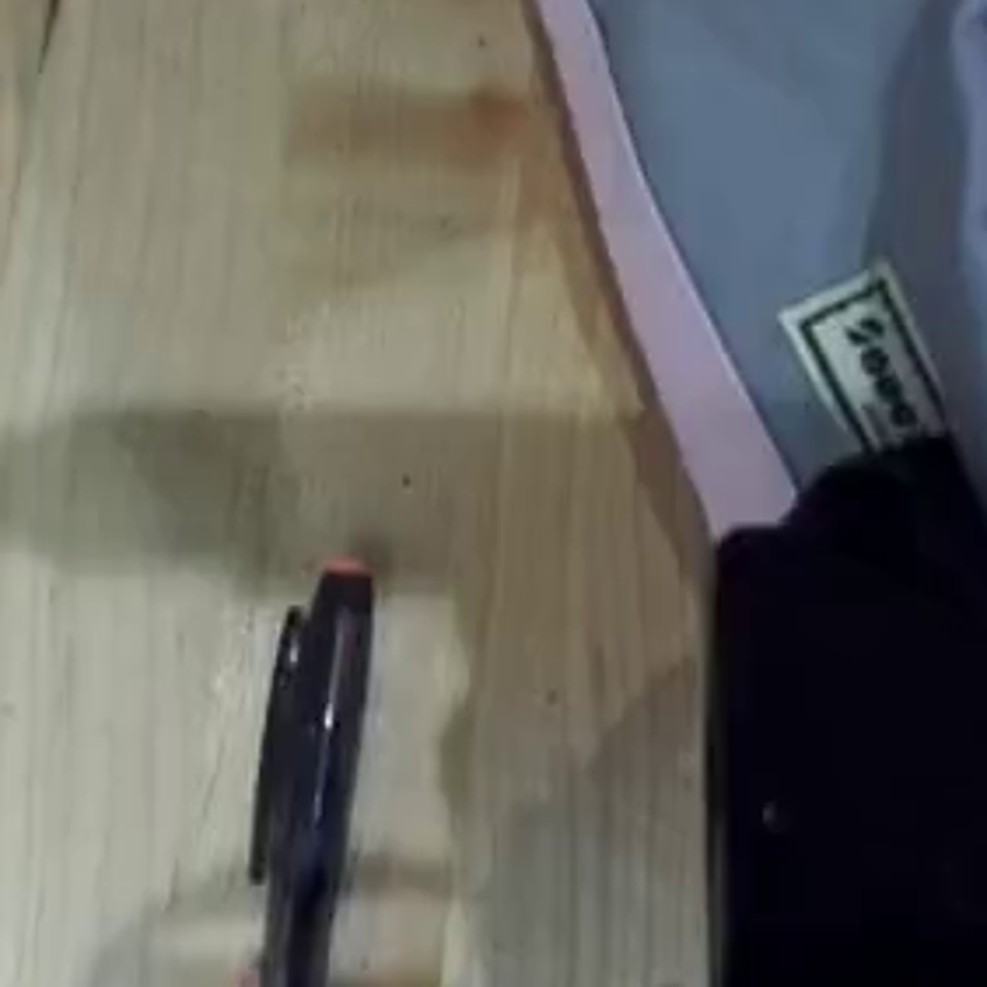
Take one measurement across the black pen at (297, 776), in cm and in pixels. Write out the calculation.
True span ≈ 1.6 cm
Opposite edges: (261, 772), (354, 784)
Span in the image = √((354 - 261)² + (784 - 772)²) = 94 px
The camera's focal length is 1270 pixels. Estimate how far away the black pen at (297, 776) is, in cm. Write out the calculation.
Depth = focal length × true span / span in the image = 1270 × 1.6 / 94 = 21.6 cm
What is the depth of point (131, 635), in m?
0.226
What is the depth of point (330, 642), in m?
0.227
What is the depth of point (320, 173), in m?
0.246
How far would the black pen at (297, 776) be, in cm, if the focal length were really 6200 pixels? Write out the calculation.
Depth = focal length × true span / span in the image = 6200 × 1.6 / 94 = 105.5 cm
